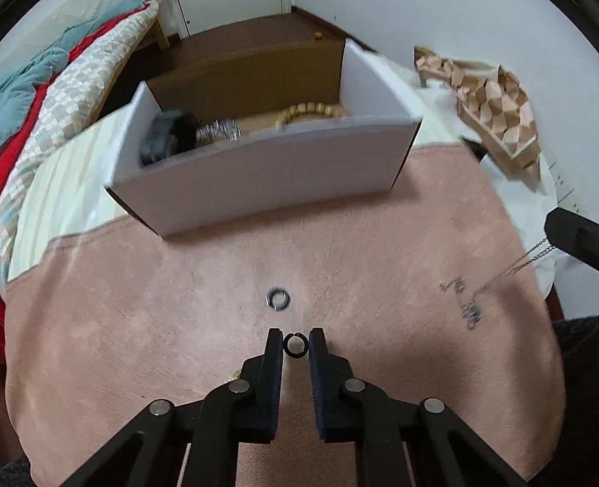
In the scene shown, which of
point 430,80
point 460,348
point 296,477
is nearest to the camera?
point 296,477

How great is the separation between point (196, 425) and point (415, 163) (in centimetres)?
22.8

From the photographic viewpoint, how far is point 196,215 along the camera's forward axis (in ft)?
0.53

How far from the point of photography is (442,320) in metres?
0.15

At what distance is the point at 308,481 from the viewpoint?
106mm

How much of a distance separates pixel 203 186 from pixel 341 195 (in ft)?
0.31

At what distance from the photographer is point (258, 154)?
127 millimetres

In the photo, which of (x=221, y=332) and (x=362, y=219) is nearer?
(x=221, y=332)

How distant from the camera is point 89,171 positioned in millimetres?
218

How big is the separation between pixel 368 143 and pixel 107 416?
10.14 inches

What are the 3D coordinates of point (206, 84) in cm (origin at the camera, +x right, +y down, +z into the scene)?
(-7.8, -14.0, 18.3)

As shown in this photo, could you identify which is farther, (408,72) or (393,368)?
(408,72)

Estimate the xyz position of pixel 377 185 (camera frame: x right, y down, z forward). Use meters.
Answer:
(0.056, -0.042, 0.179)

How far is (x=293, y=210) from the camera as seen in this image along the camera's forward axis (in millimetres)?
181

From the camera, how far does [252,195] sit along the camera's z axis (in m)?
0.16

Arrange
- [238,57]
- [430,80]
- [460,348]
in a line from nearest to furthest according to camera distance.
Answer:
1. [460,348]
2. [238,57]
3. [430,80]

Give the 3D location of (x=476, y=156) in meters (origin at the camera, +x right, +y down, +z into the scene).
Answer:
(0.468, -0.243, 0.541)

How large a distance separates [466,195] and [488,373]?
144 millimetres

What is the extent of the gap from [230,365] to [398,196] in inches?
6.55

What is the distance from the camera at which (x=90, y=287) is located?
161 millimetres

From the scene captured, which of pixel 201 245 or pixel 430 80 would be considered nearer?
pixel 201 245

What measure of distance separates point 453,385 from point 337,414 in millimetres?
113

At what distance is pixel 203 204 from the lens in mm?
153
